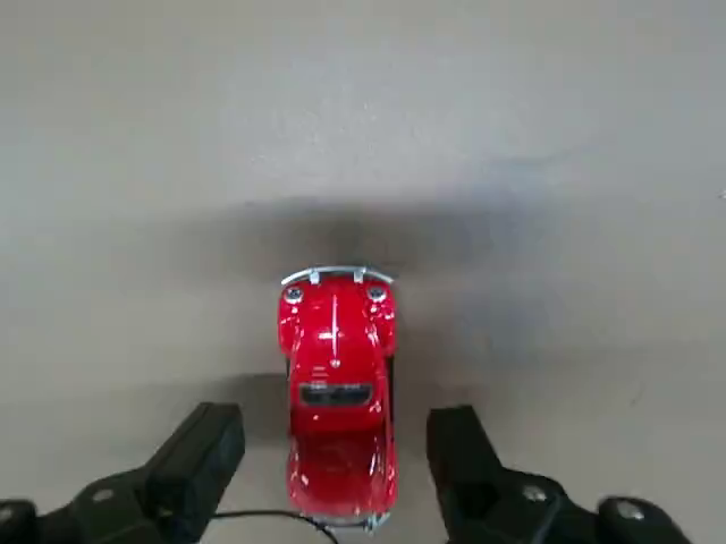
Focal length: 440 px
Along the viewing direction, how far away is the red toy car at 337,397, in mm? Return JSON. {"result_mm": 142}
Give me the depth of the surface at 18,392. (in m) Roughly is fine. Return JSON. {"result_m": 0.18}
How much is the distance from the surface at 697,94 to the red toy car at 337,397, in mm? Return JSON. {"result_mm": 169}
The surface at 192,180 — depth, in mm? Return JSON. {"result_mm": 167}
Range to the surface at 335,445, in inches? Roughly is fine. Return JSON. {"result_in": 6}
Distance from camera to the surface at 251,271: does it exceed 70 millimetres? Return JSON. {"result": true}
